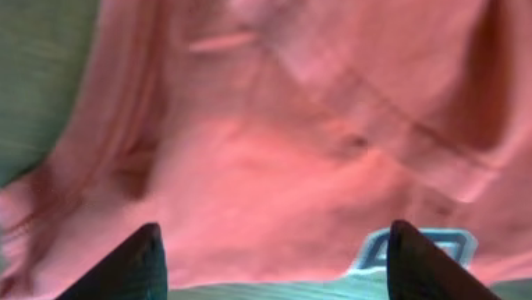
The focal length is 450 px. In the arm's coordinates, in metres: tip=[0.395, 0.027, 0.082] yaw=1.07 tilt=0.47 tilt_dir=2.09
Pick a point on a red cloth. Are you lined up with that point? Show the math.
Red cloth: pixel (410, 36)
Where the gripper would land: (220, 156)
Gap right in the picture ≈ 0.084 m
Gap up in the picture ≈ 0.049 m
Picture right, in the arm's axes = (cos(yaw), sin(yaw)) = (cos(1.07), sin(1.07)) = (0.480, 0.877)
Picture up, in the arm's axes = (-sin(yaw), cos(yaw)) = (-0.877, 0.480)
Move = gap right × picture right + gap up × picture up = 0.084 × (0.480, 0.877) + 0.049 × (-0.877, 0.480) = (-0.003, 0.097) m
New position = tip + move = (0.395, 0.027) + (-0.003, 0.097) = (0.392, 0.124) m
Distance to move = √((-0.003)² + 0.097²) = 0.097 m
Lined up (within 0.02 m)? 0.097 ≥ 0.02, so no
